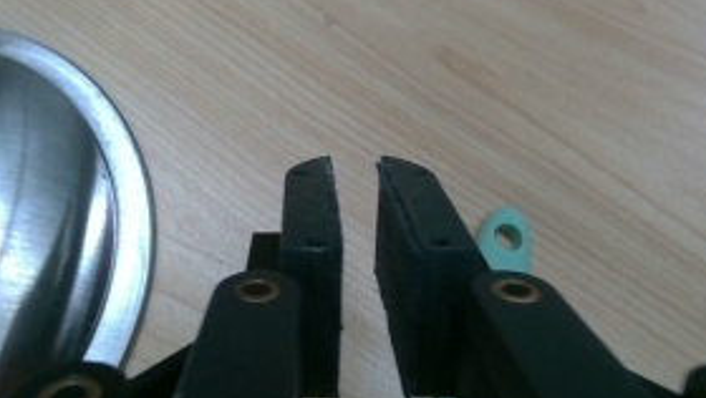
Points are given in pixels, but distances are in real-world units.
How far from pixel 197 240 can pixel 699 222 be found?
0.14 meters

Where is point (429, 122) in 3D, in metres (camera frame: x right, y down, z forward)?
(0.023, -0.023, 0.165)

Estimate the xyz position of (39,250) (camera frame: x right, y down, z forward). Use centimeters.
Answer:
(-8.1, 1.3, 13.5)

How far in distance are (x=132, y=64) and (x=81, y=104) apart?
0.02 meters

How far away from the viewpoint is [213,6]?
17.0cm

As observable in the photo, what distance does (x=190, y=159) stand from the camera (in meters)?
0.15

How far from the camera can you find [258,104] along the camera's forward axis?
0.525 ft

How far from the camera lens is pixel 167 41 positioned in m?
0.16

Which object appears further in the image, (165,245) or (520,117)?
(520,117)

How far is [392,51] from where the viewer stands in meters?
0.17

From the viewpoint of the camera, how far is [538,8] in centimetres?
18.5

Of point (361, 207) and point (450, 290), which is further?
point (361, 207)

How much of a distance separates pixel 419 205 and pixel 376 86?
0.09 m

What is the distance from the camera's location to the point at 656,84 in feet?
0.59

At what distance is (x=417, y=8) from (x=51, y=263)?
0.13 meters

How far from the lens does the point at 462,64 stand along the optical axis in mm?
174

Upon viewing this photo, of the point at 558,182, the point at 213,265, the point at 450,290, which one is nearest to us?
the point at 450,290

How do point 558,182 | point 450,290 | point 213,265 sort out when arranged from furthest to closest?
1. point 558,182
2. point 213,265
3. point 450,290

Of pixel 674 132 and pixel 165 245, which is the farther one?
pixel 674 132

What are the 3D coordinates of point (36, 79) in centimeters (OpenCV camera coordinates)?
(-9.2, -3.5, 15.0)

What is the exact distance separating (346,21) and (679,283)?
0.12 metres

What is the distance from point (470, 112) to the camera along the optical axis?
16.8 cm

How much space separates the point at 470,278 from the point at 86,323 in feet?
0.33
